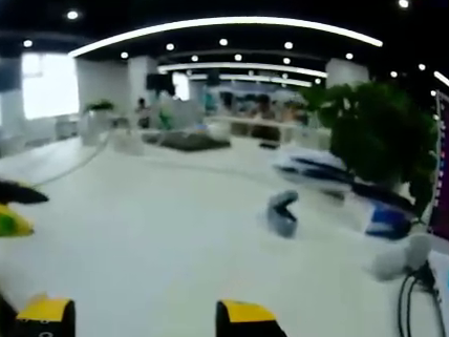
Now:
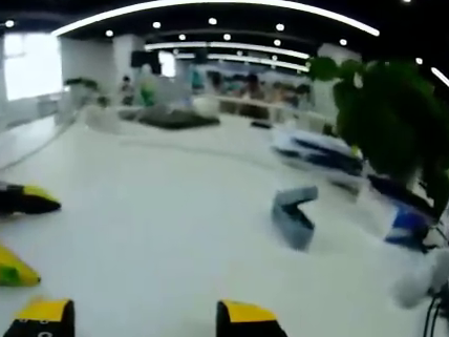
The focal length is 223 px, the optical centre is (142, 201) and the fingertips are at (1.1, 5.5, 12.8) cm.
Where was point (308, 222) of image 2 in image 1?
[293, 218]
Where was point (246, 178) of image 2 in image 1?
[249, 191]
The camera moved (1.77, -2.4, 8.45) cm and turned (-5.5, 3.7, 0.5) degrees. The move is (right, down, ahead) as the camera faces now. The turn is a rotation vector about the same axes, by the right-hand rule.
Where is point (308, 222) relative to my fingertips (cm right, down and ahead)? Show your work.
Same point in image 1: (293, 218)
Lens distortion: too large to triangulate
Depth ≈ 17.6 cm
Right of the camera ≈ 16.6 cm
Down from the camera ≈ 2.1 cm
Offset = (right, down, depth) - fingertips = (16.6, 2.1, 17.6) - (1.1, 5.5, 12.8) = (15.5, -3.4, 4.8) cm
Would closing now pinch that exact spot? no
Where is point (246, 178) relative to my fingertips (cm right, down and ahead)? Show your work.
Same point in image 1: (249, 191)
Lens distortion: too large to triangulate
Depth ≈ 31.7 cm
Right of the camera ≈ 16.0 cm
Down from the camera ≈ -3.4 cm
Offset = (right, down, depth) - fingertips = (16.0, -3.4, 31.7) - (1.1, 5.5, 12.8) = (14.9, -8.9, 18.9) cm
Would closing now pinch that exact spot? no
